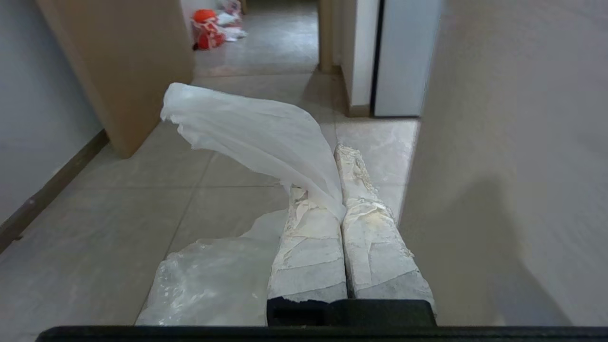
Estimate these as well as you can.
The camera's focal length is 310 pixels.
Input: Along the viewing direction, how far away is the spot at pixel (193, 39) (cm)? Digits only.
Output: 279.9
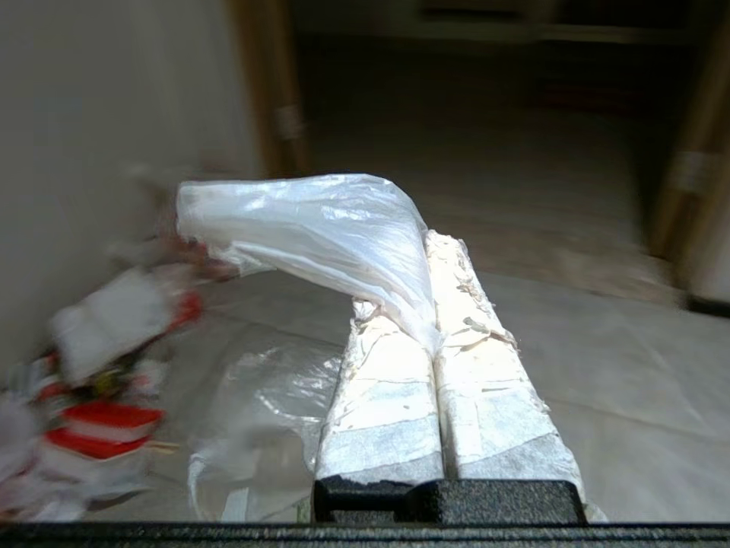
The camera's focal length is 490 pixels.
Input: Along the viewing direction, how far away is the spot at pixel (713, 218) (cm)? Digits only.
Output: 104.6
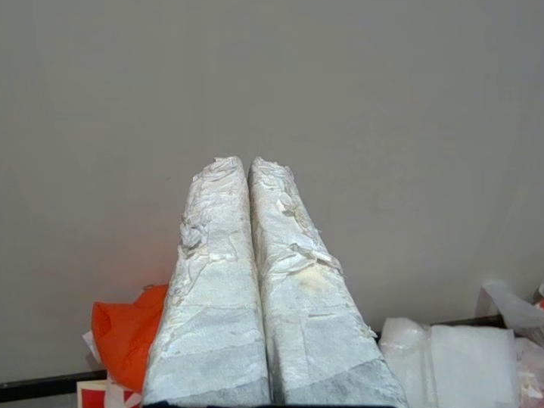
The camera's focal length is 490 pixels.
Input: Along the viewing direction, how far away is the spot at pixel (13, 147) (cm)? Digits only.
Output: 64.1
